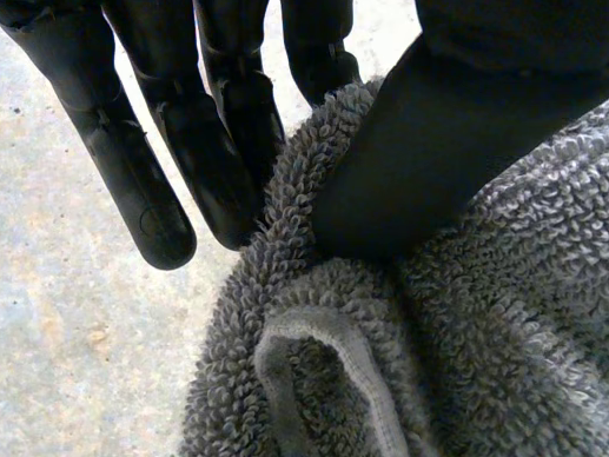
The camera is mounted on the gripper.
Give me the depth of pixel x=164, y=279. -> 646 mm.
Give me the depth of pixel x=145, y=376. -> 614 mm.
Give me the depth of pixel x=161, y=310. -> 637 mm.
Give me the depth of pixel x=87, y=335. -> 608 mm.
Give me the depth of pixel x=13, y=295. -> 595 mm.
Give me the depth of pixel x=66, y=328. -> 603 mm.
